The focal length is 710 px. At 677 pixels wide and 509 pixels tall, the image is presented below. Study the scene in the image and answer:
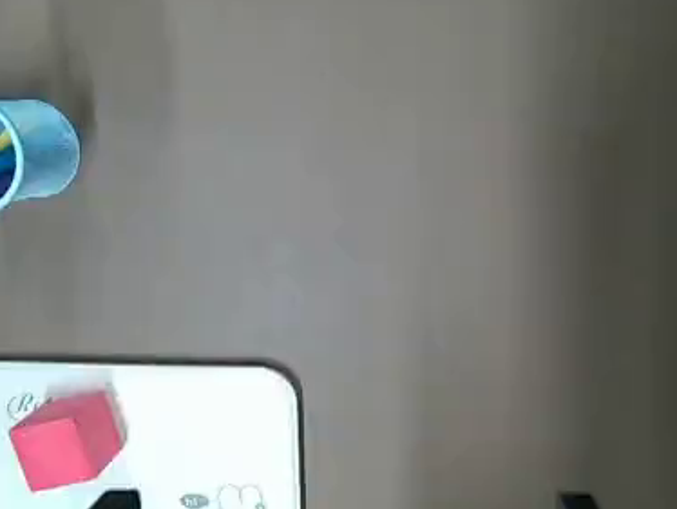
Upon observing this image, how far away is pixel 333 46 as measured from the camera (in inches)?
22.72

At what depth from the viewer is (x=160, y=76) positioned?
23.56 inches

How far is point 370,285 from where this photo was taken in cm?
61.2

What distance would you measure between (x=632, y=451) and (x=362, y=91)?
0.399 metres

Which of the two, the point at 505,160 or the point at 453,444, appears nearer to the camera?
the point at 505,160

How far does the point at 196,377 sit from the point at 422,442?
0.214 m

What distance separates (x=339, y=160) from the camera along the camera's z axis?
0.594 meters

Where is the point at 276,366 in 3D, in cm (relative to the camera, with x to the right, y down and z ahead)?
(-5.5, 10.1, 63.6)

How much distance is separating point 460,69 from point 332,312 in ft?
0.762

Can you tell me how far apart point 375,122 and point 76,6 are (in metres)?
0.262

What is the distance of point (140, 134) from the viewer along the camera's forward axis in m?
0.610

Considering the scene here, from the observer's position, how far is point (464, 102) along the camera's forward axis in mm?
573

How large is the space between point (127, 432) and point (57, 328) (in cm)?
11.5

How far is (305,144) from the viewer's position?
0.595 meters

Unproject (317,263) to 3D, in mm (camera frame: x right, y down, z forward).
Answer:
(-17, 8, 613)

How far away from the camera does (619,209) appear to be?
22.59 inches

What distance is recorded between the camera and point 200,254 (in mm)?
624

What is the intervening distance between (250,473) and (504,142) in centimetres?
37.9

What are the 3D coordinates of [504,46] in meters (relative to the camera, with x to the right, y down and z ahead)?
(0.134, -0.167, 0.561)

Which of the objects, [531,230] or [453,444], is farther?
[453,444]
